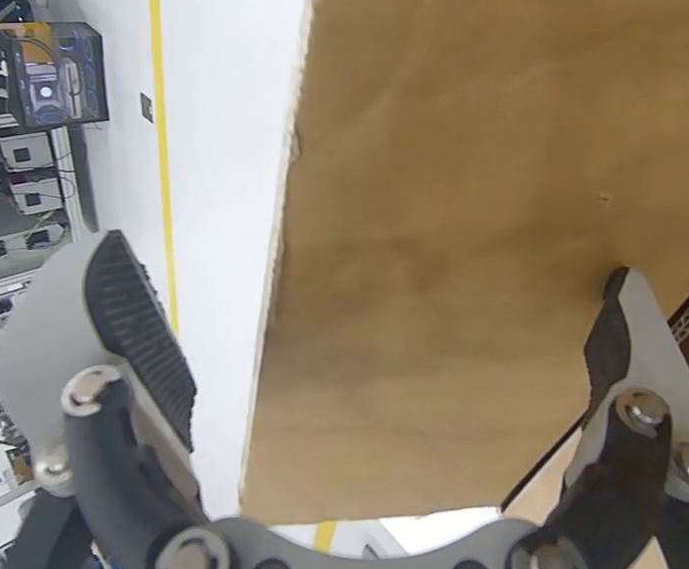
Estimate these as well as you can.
Along the camera's viewing axis, the spot at pixel [91, 11] is 2.24 meters out.
Along the camera's viewing axis, the spot at pixel [236, 62] is 1.54 meters out.
Along the camera's viewing axis, the spot at pixel [104, 109] is 2.44 meters out.
Along the camera's viewing axis, the spot at pixel [160, 39] is 1.86 meters out.
Along the camera's viewing axis, the spot at pixel [190, 228] is 2.20 meters out.
Along the camera's viewing axis, the spot at pixel [262, 16] is 1.38 meters out.
The image puts the spot at pixel [27, 56] at a depth of 2.18 meters.
The real-world distance between the spot at pixel [91, 11] and the spot at pixel [236, 62] is approximately 1.26 meters.
